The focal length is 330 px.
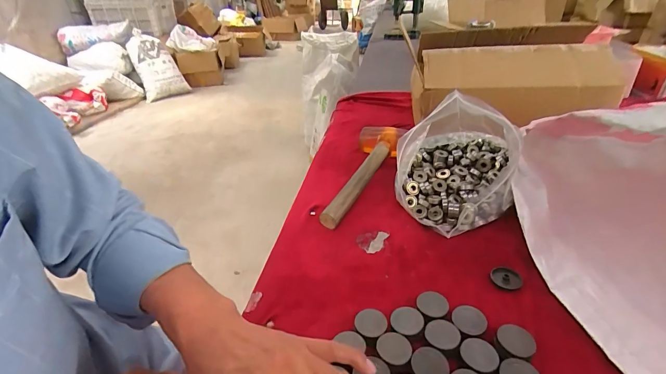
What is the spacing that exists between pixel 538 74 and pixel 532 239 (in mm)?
499

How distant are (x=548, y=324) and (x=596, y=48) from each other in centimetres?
62.4

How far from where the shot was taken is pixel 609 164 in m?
0.500

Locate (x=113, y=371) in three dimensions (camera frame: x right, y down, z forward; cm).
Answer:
(-23.4, 19.7, 35.2)

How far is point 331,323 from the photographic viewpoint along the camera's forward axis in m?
0.357

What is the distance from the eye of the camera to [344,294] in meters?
0.383

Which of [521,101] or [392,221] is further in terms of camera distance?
[521,101]

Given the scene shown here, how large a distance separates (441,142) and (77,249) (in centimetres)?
51.3

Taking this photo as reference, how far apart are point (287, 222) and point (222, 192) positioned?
1.756m

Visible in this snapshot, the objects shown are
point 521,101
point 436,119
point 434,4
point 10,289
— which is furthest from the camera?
point 434,4

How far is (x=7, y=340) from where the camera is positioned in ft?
0.683

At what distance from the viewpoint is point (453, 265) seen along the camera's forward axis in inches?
16.24

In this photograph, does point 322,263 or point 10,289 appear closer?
point 10,289

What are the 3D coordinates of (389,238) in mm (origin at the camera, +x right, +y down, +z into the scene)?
(80, 72, 465)

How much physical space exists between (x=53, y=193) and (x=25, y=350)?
0.118 m

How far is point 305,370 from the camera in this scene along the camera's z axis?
0.811 ft

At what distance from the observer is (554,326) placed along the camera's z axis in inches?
12.93

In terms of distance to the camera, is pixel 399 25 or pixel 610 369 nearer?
pixel 610 369

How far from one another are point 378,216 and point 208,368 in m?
0.316

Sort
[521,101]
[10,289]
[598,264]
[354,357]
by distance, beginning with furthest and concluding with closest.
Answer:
[521,101] > [598,264] > [354,357] > [10,289]

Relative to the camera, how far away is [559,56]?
69.4 cm

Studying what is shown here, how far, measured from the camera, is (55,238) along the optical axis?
291 mm

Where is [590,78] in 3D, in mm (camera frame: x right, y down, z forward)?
(558, -236, 716)
